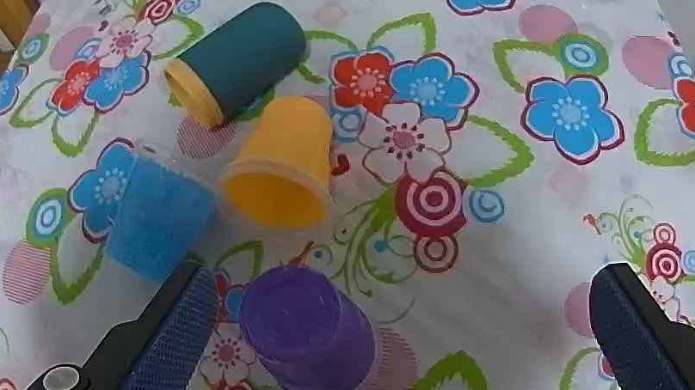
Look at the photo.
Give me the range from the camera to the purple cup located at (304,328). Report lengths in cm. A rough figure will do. About 24 cm
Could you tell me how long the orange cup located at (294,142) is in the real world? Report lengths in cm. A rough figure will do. About 9 cm
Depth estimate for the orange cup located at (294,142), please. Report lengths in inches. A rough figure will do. About 13 in
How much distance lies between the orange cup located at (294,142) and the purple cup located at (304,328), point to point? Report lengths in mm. About 126 mm
